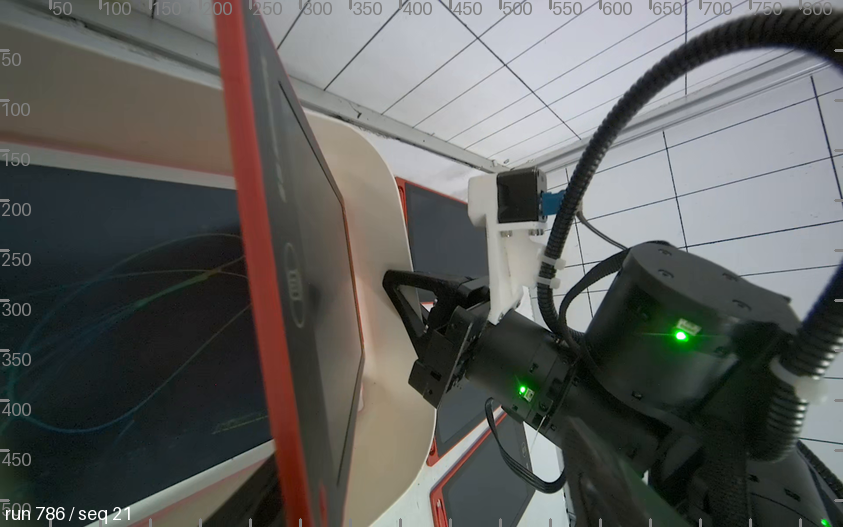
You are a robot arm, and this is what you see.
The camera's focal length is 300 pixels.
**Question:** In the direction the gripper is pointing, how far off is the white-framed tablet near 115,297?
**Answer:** Approx. 6.9 centimetres

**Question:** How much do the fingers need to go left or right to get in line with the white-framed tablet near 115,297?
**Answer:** 16.8 centimetres to the left

